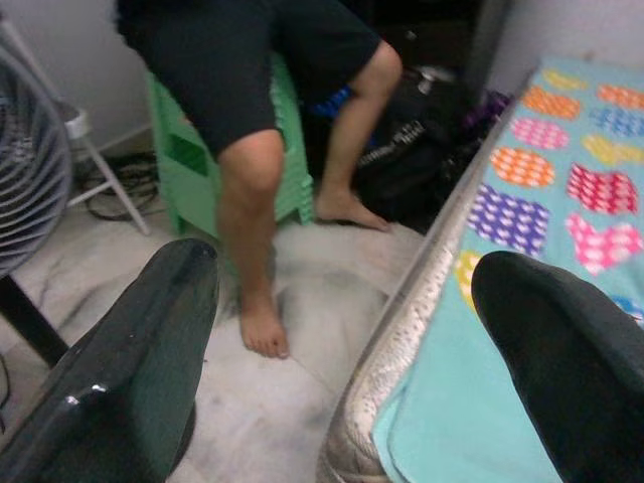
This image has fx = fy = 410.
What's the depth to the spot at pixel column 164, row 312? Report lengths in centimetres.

6.8 centimetres

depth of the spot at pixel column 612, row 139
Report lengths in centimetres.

89.1 centimetres

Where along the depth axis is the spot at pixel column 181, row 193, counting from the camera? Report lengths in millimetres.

1065 millimetres

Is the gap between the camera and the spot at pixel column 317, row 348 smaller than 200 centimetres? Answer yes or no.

yes

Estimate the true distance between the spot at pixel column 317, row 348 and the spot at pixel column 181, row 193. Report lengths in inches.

21.0 inches

